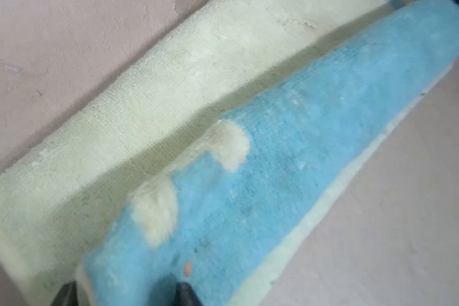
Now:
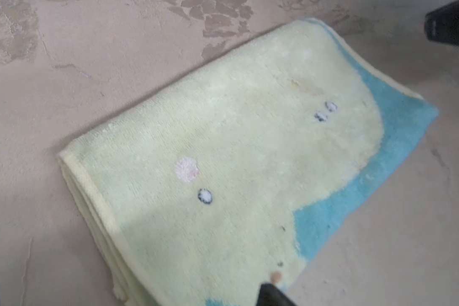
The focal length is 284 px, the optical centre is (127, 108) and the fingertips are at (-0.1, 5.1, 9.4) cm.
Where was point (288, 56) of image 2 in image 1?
out of view
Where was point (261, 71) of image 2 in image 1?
[260, 18]
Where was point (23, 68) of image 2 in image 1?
out of view
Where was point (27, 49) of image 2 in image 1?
out of view
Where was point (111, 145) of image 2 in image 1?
[47, 186]
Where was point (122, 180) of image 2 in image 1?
[68, 241]
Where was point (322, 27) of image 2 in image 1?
out of view
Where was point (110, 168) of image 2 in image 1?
[48, 225]
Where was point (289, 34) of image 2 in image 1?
out of view
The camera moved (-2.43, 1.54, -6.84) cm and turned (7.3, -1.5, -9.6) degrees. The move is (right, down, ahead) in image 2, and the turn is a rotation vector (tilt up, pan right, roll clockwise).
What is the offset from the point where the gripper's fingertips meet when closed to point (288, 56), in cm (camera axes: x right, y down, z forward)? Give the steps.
Same point in image 1: out of view, so can't triangulate
Depth by eye: about 24.5 cm
Right of the camera: about 14.1 cm
Down from the camera: about -4.2 cm
From the fingertips = (right, down, depth) - fingertips = (14.1, -4.2, 24.5) - (-0.1, 5.1, 9.4) = (14.2, -9.3, 15.1) cm
Is that point where the fingertips would close? no
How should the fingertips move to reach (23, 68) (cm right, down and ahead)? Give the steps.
Same point in image 1: out of view, so can't triangulate
Depth by eye: about 23.5 cm
Right of the camera: about -8.6 cm
Down from the camera: about -3.0 cm
From the fingertips = (right, down, depth) - fingertips = (-8.6, -3.0, 23.5) - (-0.1, 5.1, 9.4) = (-8.5, -8.1, 14.1) cm
Is that point where the fingertips would close? no
